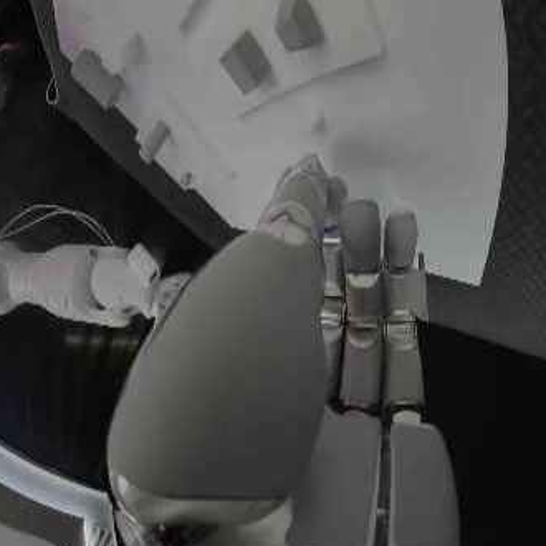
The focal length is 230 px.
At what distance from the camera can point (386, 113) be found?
9.5 centimetres

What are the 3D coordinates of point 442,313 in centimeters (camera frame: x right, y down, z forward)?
(18.2, 3.6, 20.1)

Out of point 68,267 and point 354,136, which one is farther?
point 68,267

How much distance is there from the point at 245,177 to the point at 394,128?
15.7 centimetres

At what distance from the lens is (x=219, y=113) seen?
6.23 inches

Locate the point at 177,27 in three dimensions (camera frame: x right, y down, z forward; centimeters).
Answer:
(-5.8, -12.3, 9.9)

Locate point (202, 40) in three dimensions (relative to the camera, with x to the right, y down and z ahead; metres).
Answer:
(-0.042, -0.115, 0.105)

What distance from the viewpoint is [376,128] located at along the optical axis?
0.346ft

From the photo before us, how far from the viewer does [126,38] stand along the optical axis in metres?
0.12

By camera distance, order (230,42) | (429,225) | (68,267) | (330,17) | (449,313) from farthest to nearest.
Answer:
(68,267)
(449,313)
(429,225)
(230,42)
(330,17)

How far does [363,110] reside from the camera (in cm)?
10.1

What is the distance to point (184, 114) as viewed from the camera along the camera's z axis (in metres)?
0.18

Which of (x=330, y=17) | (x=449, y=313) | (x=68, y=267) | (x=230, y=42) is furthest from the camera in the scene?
(x=68, y=267)

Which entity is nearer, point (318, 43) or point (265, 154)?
point (318, 43)

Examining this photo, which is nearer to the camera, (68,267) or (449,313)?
(449,313)

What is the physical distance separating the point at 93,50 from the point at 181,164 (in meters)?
0.16

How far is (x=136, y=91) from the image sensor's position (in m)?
0.19

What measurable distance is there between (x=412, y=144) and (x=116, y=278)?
1.298 feet

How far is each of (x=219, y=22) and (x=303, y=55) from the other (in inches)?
2.02

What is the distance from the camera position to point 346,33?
0.07 m

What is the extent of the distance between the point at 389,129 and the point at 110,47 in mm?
228

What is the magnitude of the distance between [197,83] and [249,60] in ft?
0.25

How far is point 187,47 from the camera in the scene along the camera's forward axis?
0.12 meters
